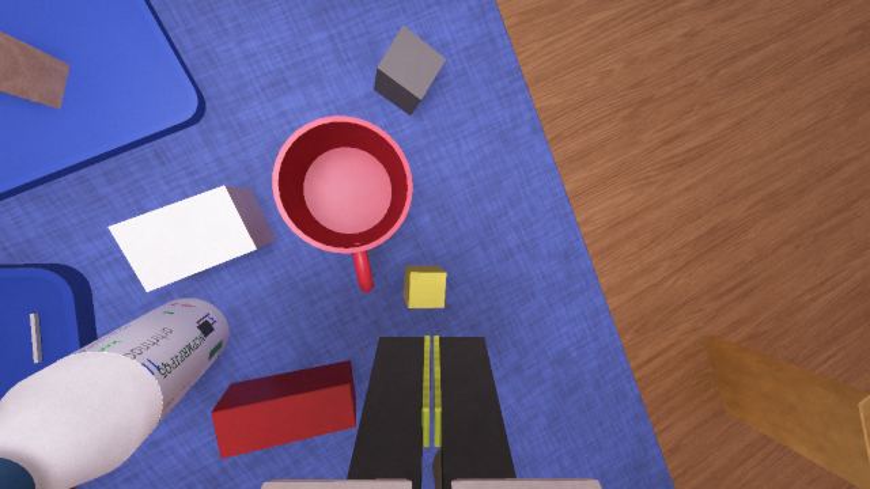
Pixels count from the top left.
The lateral correction needed for pixel <271, 472> is to the left.
From the fingertips, the distance to the block at <424, 287> comes to 20.4 cm.
In my own camera frame, to point at the block at <284, 408> I have to go down.
Comparing the driver bit with the block at <407, 71>, the fingertips are nearer to the block.
Aiming the tool tip at the bottle without moving forward requires 15.5 cm left and 7.0 cm down.
Distance from the claw tips to the mug at <343, 188> is estimated at 23.2 cm.
To reach the tray at <50, 317>, the hand has to go left.
